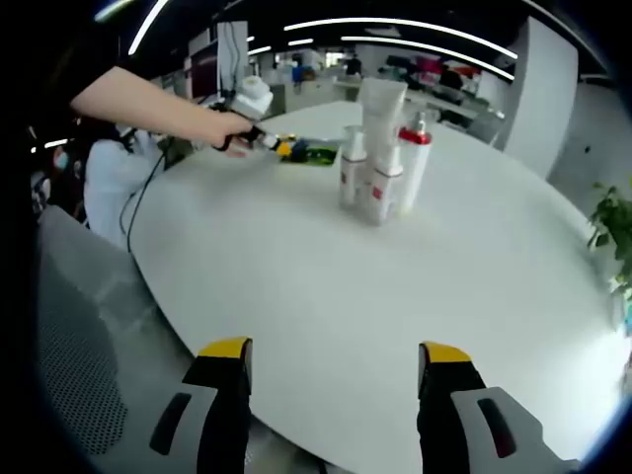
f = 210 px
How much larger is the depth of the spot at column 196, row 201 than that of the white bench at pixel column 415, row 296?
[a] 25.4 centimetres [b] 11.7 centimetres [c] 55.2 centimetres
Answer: b
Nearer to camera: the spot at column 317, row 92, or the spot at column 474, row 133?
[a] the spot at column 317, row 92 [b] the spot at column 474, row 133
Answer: b
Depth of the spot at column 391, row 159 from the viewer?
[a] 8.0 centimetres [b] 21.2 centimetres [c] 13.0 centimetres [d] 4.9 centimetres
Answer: b
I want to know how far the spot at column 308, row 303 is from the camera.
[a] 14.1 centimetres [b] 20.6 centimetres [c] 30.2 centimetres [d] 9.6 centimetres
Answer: b
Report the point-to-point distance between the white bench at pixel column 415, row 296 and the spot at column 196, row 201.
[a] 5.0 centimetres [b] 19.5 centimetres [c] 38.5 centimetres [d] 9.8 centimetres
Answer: c
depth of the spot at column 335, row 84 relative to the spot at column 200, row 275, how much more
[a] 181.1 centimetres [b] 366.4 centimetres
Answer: a
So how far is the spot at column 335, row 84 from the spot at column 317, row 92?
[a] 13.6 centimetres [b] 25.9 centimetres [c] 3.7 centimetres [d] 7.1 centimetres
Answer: b
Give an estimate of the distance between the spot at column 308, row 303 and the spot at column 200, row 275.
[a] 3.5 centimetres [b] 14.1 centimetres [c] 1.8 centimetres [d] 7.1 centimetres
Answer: b
